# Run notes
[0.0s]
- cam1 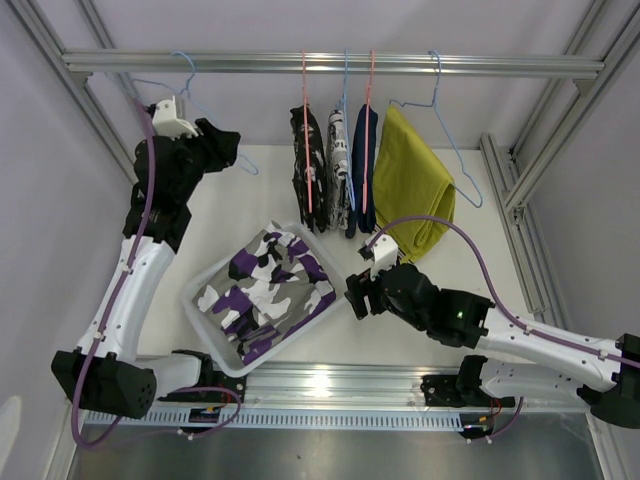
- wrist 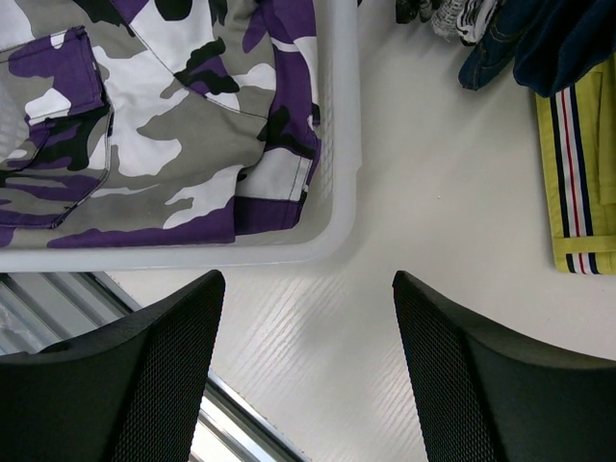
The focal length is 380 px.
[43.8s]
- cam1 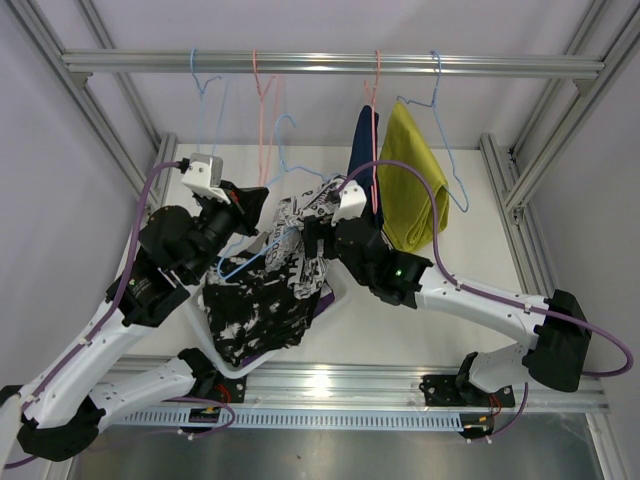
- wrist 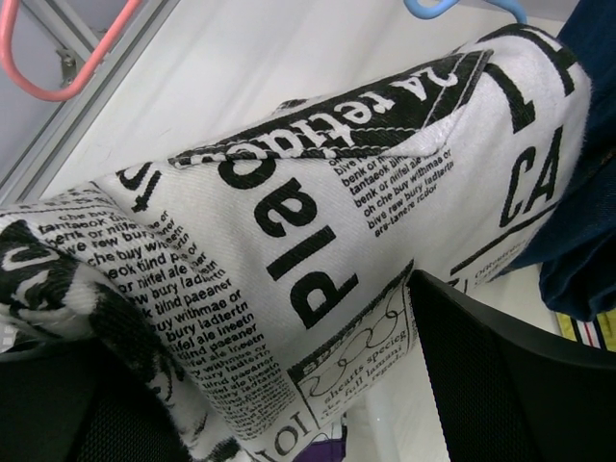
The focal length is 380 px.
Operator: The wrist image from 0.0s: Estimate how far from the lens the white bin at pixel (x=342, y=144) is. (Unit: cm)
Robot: 24.3
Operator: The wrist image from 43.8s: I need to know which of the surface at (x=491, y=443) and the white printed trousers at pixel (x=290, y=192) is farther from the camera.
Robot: white printed trousers at pixel (x=290, y=192)
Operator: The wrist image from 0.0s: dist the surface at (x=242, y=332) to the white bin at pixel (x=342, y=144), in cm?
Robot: 18.6
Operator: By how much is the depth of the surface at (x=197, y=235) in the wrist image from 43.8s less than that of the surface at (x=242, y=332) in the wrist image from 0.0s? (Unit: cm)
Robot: 23.1
